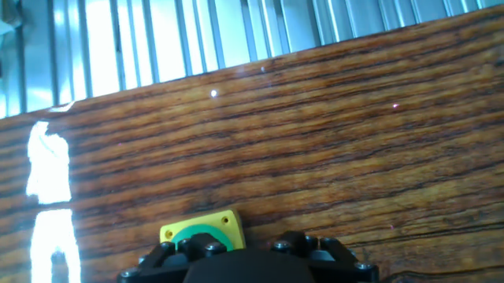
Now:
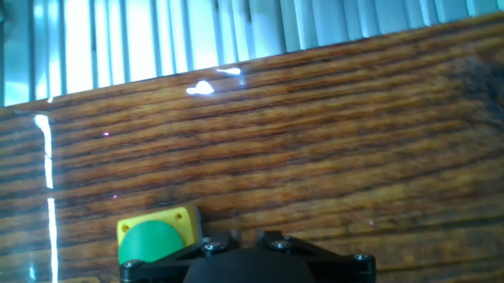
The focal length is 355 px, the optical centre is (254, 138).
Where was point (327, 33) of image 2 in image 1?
[362, 24]
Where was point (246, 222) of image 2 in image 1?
[290, 226]
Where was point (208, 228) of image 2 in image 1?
[250, 233]
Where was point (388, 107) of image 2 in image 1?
[434, 98]
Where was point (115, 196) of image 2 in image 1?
[149, 202]
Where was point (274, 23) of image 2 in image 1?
[307, 17]
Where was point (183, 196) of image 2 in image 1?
[222, 199]
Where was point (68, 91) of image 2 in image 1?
[94, 94]
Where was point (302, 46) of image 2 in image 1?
[338, 39]
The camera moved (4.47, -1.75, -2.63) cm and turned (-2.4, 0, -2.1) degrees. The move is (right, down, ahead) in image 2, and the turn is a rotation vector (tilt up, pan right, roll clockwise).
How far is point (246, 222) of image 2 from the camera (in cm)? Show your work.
Same point in image 1: (290, 226)
Lens distortion: small
Without the rotation = (290, 226) rotated by (2.4, 0, 2.1) degrees = (287, 212)
Disparity in x = 287 - 246 = 41 px
Pixels from centre = 287 - 254 = 33 px
Depth = (focal length * move right - pixels from centre * move ahead) / disparity = (355 * 4.47 - 33 * (-2.63)) / 41 = (1586.85 - (-86.79)) / 41 = 1673.64 / 41 = 40.8 cm
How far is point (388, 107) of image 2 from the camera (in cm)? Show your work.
Same point in image 1: (434, 98)
Lens distortion: small
Without the rotation = (434, 98) rotated by (2.4, 0, 2.1) degrees = (437, 90)
Disparity in x = 437 - 388 = 49 px
Pixels from centre = 437 - 254 = 183 px
Depth = (focal length * move right - pixels from centre * move ahead) / disparity = (355 * 4.47 - 183 * (-2.63)) / 49 = (1586.85 - (-481.29)) / 49 = 2068.14 / 49 = 42.2 cm
